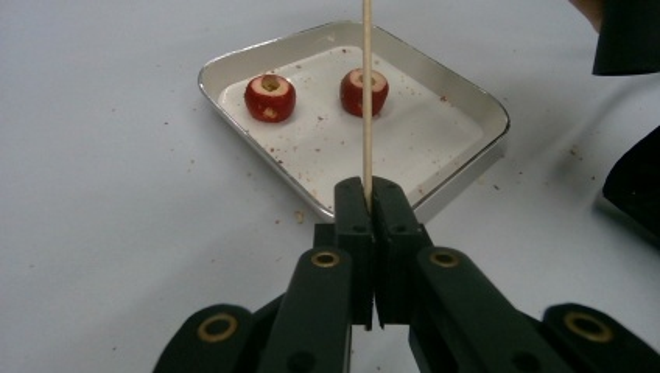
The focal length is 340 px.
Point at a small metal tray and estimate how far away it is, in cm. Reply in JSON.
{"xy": [441, 123], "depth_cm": 22.0}
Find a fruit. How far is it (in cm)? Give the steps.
Location: (268, 95)
Edges: (245, 98), (294, 98)
Apparent span = 294 - 245 = 49 px
True span: about 2.8 cm
Distance from the camera = focal length * true span / apparent span = 340 * 2.8 / 49 = 19.4 cm
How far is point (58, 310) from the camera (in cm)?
12.4
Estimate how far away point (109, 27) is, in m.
0.247
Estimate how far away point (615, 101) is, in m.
0.273
